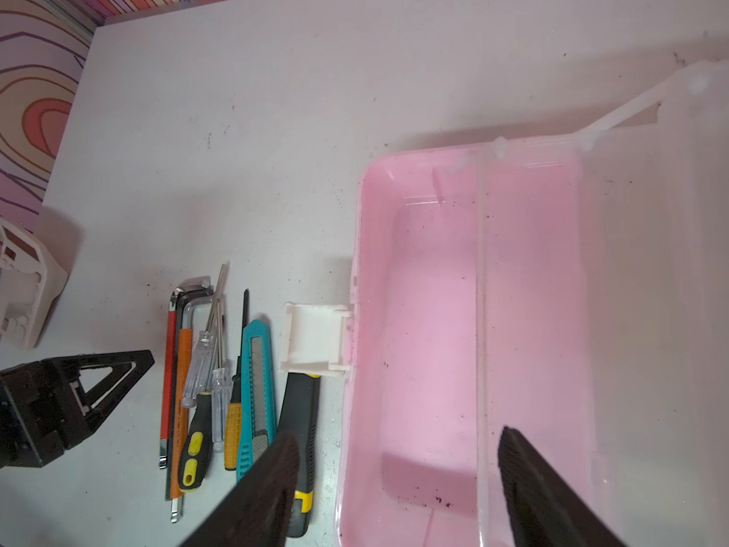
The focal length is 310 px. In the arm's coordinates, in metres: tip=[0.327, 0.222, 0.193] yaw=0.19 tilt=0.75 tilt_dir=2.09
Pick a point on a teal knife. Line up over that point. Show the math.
Teal knife: at (256, 393)
Where the gripper would land: (451, 384)
Error right in the picture ≈ -0.189 m
Error up in the picture ≈ -0.010 m
Picture right, in the arm's axes = (cos(yaw), sin(yaw)) = (cos(0.19), sin(0.19)) = (0.982, 0.189)
Picture up, in the arm's axes = (-sin(yaw), cos(yaw)) = (-0.189, 0.982)
Move = error right * picture right + error up * picture up = -0.189 * (0.982, 0.189) + (-0.010) * (-0.189, 0.982) = (-0.184, -0.046) m
New position = tip + move = (0.327, 0.222) + (-0.184, -0.046) = (0.143, 0.176) m
Distance to move = sqrt((-0.184)^2 + (-0.046)^2) = 0.190 m
Lined up before the move (within 0.02 m)? 0.190 >= 0.02, so no
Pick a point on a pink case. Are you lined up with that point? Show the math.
Pink case: at (428, 308)
Where the gripper would land: (451, 384)
Error right in the picture ≈ -0.018 m
Error up in the picture ≈ 0.061 m
Picture right, in the arm's axes = (cos(yaw), sin(yaw)) = (cos(0.19), sin(0.19)) = (0.982, 0.189)
Picture up, in the arm's axes = (-sin(yaw), cos(yaw)) = (-0.189, 0.982)
Move = error right * picture right + error up * picture up = -0.018 * (0.982, 0.189) + 0.061 * (-0.189, 0.982) = (-0.029, 0.056) m
New position = tip + move = (0.327, 0.222) + (-0.029, 0.056) = (0.298, 0.278) m
Distance to move = sqrt((-0.029)^2 + 0.056^2) = 0.063 m
Lined up (within 0.02 m)? 0.063 >= 0.02, so no
